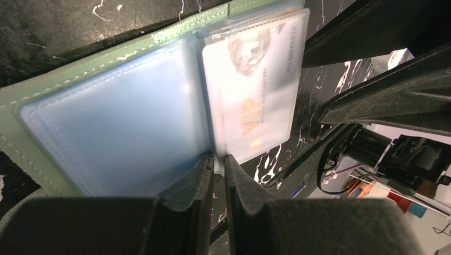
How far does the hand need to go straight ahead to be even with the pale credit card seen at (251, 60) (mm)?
Roughly 15mm ahead of the tips.
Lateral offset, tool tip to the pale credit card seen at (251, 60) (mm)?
Should be 17mm to the right.
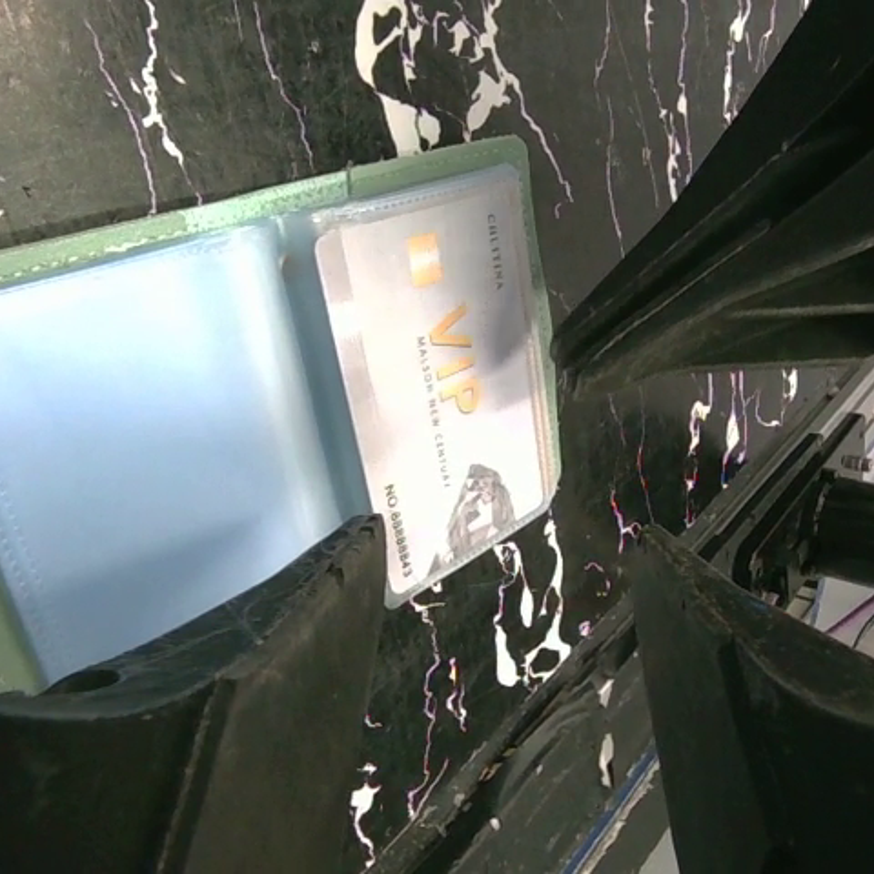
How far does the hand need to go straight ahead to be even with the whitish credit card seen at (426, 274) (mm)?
Roughly 60mm ahead of the tips.
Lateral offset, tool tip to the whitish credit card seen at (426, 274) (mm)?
Should be 18mm to the left.
